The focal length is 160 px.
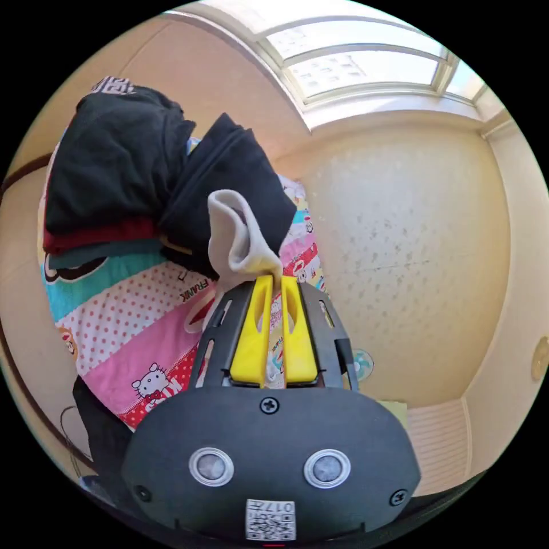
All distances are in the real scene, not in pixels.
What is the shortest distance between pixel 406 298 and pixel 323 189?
3.947ft

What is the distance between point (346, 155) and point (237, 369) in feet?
5.092

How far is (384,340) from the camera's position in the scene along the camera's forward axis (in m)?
1.357

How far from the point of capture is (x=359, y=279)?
131.6 centimetres

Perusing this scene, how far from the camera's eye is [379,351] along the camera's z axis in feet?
4.631

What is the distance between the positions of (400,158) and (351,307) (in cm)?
139.9

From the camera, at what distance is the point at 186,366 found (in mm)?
303

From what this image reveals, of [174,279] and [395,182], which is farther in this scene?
[395,182]

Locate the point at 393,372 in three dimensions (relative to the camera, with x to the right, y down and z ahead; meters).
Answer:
(1.335, 1.064, 1.382)

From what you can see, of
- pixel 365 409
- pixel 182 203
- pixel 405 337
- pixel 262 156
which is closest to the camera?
pixel 365 409

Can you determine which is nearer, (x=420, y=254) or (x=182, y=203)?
(x=182, y=203)

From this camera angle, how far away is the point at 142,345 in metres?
0.227

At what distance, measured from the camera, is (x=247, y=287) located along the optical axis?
10.7 cm

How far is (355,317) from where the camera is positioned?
4.691ft

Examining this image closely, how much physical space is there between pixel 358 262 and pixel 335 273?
0.226 m

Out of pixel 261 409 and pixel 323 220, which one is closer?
pixel 261 409

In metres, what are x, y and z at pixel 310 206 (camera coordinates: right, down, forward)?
(0.281, -0.640, 1.296)

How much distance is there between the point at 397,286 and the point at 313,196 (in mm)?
1073

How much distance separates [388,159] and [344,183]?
1.479 feet

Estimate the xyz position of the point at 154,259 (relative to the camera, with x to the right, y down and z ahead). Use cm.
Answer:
(-25.8, -4.3, 27.6)

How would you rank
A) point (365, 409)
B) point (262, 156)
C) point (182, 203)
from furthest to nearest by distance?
point (262, 156)
point (182, 203)
point (365, 409)

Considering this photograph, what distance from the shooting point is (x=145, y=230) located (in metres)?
0.186

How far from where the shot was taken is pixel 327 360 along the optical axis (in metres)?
0.066
